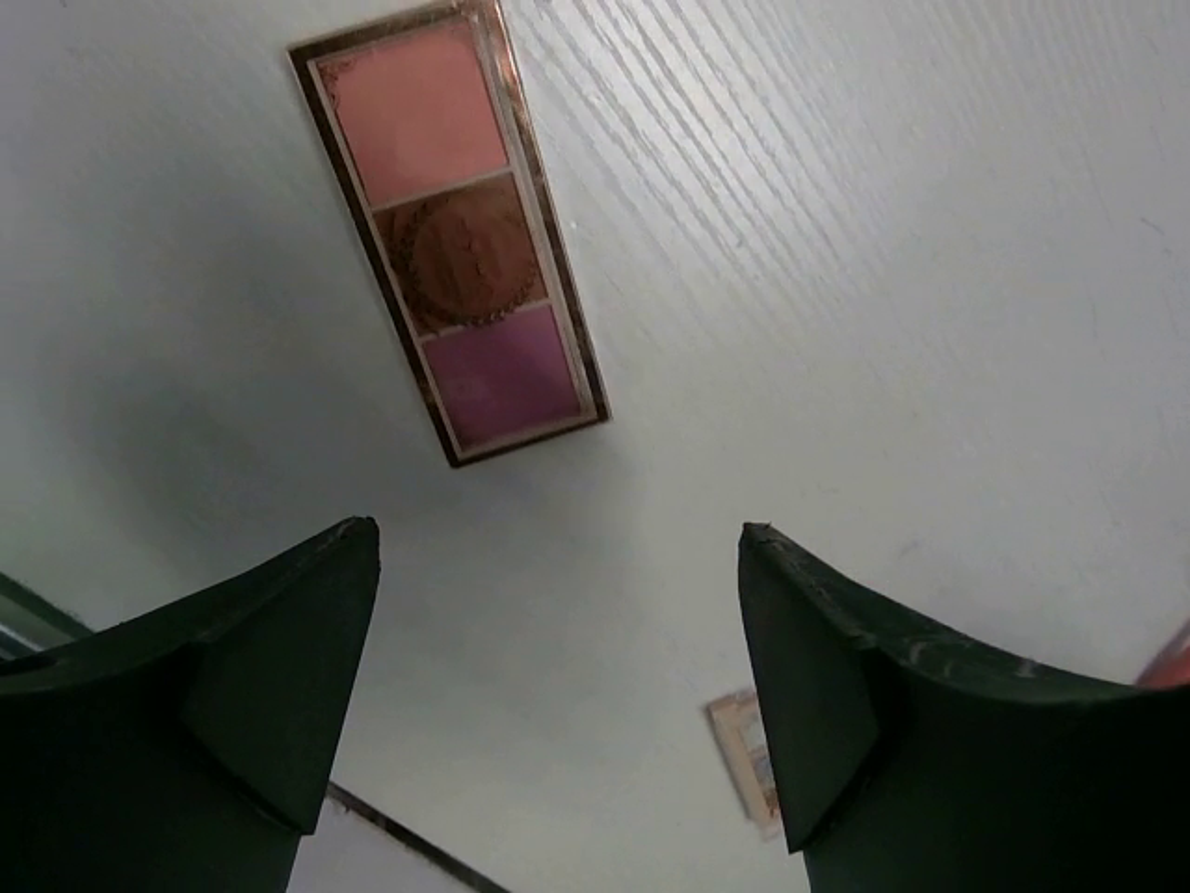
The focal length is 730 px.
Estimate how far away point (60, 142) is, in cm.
15.9
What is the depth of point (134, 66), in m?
0.155
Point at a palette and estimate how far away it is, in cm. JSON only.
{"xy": [415, 97], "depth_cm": 16.4}
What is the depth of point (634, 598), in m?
0.236
